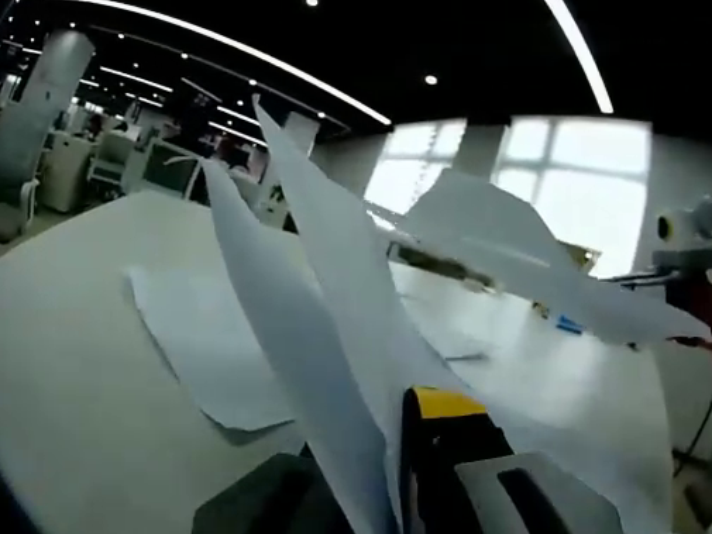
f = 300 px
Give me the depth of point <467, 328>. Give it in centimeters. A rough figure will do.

52

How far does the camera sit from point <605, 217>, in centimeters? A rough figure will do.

186

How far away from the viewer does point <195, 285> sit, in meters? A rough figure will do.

0.29

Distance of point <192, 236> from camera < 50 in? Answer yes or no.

yes

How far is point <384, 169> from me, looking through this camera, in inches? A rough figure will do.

183

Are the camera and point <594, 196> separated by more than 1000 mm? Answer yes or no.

yes

